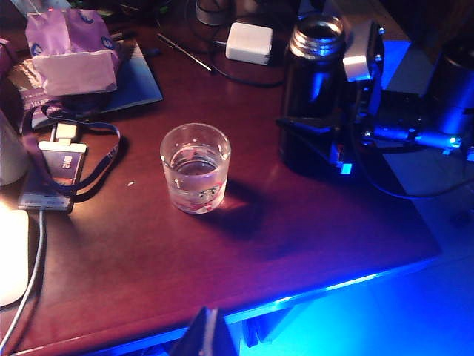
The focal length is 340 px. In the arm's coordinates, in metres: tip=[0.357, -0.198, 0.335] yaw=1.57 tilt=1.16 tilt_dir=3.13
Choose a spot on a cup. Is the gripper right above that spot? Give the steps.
Cup: at (196, 167)
Where the gripper would land: below the image
Error right in the image ≈ -0.044 m
Error up in the image ≈ 0.246 m
Image right, in the arm's axes = (cos(yaw), sin(yaw)) = (cos(1.57), sin(1.57)) = (0.001, 1.000)
Image up, in the arm's axes = (-sin(yaw), cos(yaw)) = (-1.000, 0.001)
Move = error right × image right + error up × image up = -0.044 × (0.001, 1.000) + 0.246 × (-1.000, 0.001) = (-0.246, -0.044) m
Target = tip + move = (0.357, -0.198) + (-0.246, -0.044) = (0.111, -0.242) m
Length of the move = √((-0.246)² + (-0.044)²) = 0.250 m
Lined up (within 0.02 m)? 0.250 ≥ 0.02, so no
